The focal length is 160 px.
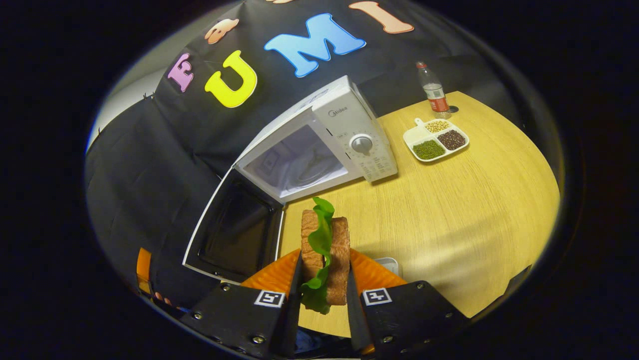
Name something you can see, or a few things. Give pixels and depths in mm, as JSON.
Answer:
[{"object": "table", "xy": [449, 209], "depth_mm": 221}]

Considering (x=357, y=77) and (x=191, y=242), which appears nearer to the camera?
(x=191, y=242)

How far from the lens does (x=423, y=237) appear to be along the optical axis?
0.739 feet

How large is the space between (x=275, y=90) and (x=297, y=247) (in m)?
0.69

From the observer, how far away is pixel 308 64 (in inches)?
18.32

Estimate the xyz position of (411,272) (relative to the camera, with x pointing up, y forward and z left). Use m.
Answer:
(-0.165, 0.196, -0.148)

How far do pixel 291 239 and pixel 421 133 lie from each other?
1.632 ft

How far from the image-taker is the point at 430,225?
0.23 metres

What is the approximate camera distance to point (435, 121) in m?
0.35

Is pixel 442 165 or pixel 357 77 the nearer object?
pixel 442 165

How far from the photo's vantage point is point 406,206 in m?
0.29

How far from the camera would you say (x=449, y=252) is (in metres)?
0.17

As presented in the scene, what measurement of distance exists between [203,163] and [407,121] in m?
1.20

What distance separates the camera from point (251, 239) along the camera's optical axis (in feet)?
1.22

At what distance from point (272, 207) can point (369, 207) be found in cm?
30.1

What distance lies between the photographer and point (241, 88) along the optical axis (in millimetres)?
552

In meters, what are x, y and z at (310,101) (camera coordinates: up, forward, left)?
(0.208, 0.314, 0.024)
